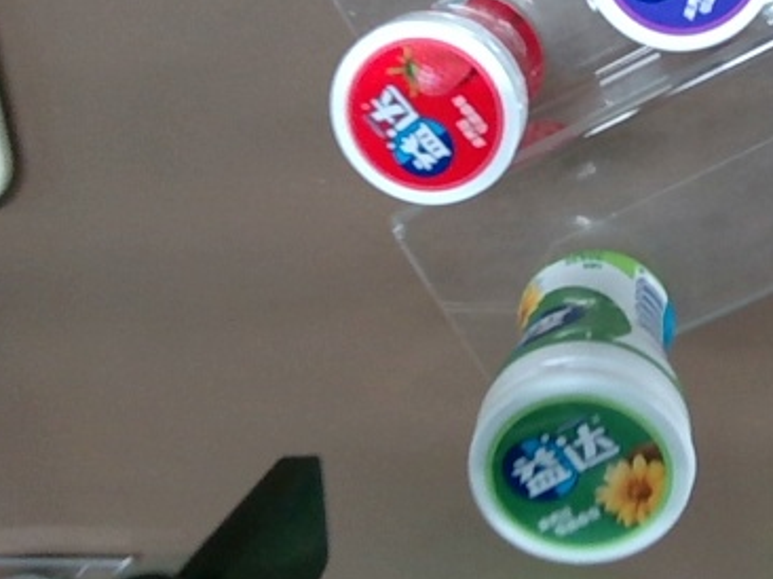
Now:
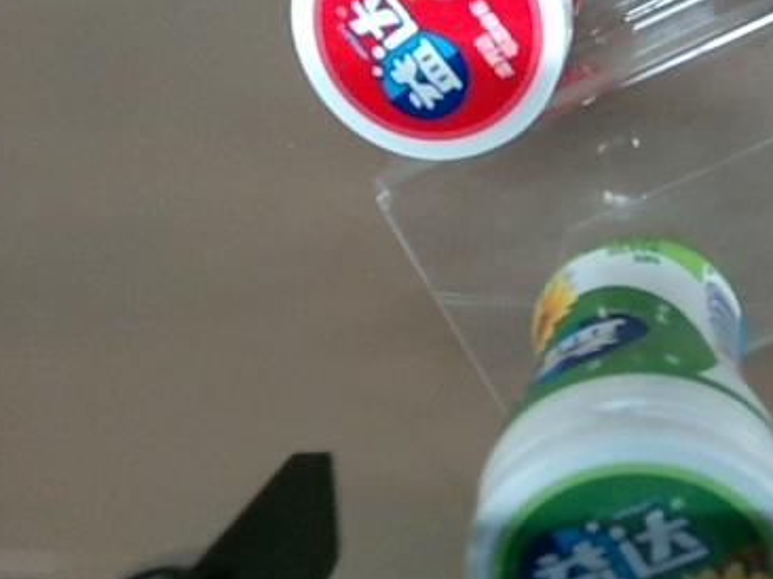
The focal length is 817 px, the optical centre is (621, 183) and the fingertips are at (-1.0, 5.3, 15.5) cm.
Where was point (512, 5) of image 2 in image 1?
[482, 99]
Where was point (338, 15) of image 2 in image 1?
[363, 109]
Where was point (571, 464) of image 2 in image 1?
[528, 399]
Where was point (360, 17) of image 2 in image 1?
[378, 110]
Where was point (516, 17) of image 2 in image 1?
[485, 107]
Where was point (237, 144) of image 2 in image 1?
[278, 183]
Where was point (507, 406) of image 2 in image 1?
[492, 376]
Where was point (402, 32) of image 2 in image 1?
[407, 119]
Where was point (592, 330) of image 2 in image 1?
[549, 318]
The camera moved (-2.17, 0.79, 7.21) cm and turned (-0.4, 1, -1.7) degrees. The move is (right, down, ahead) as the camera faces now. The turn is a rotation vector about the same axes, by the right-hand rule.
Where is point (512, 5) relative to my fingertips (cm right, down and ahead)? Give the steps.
In image 1: (482, 99)
Lens distortion: small
With the camera's turn undone = (482, 99) rotated by (0.4, -1, 1.7) degrees = (470, 89)
Shift in y = 89 - 5 = 84 px
Pixels from centre = 89 - 183 = -94 px
Depth = (focal length * move down - pixels from centre * move ahead) / shift = (817 * 0.79 - (-94) * 7.21) / 84 = (645.43 - (-677.74)) / 84 = 1323.17 / 84 = 15.8 cm
Right of the camera = (x - centre x) * depth / focal length = (512 - 621) * 15.8 / 817 = -2.1 cm
Down from the camera = (y - centre y) * depth / focal length = (5 - 183) * 15.8 / 817 = -3.4 cm
From the fingertips = (right, down, depth) - fingertips = (-2.1, -3.4, 15.8) - (-1.0, 5.3, 15.5) = (-1.1, -8.7, 0.3) cm
Would the fingertips close on that exact spot? no
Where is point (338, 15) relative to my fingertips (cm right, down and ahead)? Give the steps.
In image 1: (363, 109)
Lens distortion: small
With the camera's turn undone = (363, 109) rotated by (0.4, -1, 1.7) degrees = (349, 95)
Shift in y = 95 - 15 = 80 px
Pixels from centre = 95 - 183 = -88 px
Depth = (focal length * move down - pixels from centre * move ahead) / shift = (817 * 0.79 - (-88) * 7.21) / 80 = (645.43 - (-634.48)) / 80 = 1279.91 / 80 = 16.0 cm
Right of the camera = (x - centre x) * depth / focal length = (338 - 621) * 16.0 / 817 = -5.5 cm
Down from the camera = (y - centre y) * depth / focal length = (15 - 183) * 16.0 / 817 = -3.3 cm
From the fingertips = (right, down, depth) - fingertips = (-5.5, -3.3, 16.0) - (-1.0, 5.3, 15.5) = (-4.5, -8.6, 0.5) cm
Would the fingertips close on that exact spot? no
